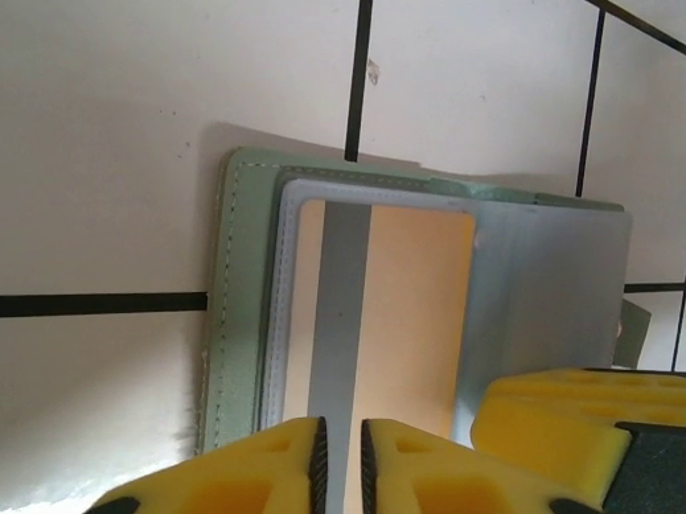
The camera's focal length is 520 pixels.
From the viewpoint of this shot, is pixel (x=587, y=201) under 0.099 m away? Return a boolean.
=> False
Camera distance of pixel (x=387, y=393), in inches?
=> 5.2
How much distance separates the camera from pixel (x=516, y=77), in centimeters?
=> 15.7
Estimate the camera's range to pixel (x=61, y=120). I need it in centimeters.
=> 9.0
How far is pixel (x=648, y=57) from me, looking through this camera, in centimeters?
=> 19.8
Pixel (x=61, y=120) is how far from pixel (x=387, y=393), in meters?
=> 0.093
